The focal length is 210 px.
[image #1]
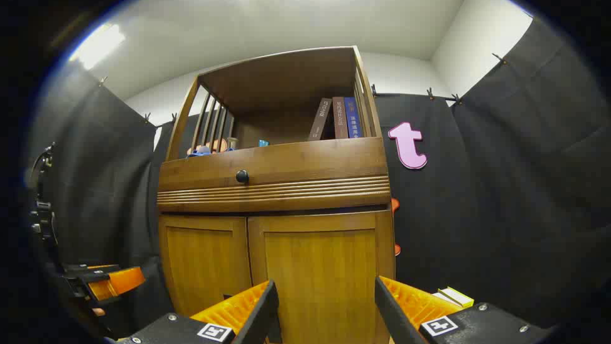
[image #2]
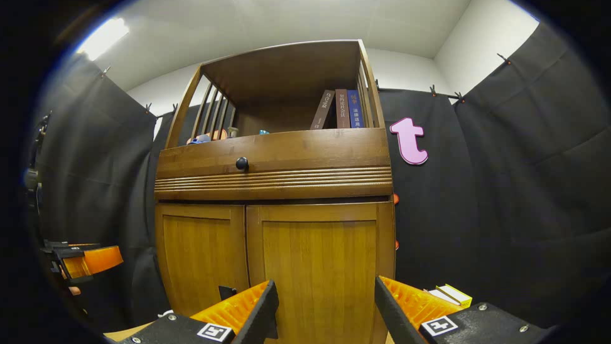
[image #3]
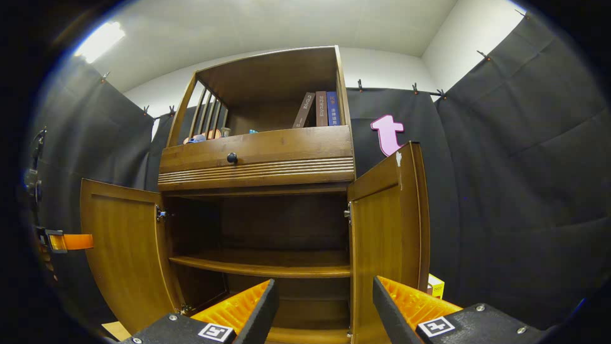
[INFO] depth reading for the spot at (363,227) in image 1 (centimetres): 35.1
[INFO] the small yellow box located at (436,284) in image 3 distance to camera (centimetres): 40.9
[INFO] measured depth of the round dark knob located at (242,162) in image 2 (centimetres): 38.9
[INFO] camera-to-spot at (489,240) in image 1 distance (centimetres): 66.4
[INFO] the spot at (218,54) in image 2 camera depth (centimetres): 207.6
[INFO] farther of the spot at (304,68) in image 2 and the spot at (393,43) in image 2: spot at (393,43) in image 2
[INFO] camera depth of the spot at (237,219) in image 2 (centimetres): 39.4
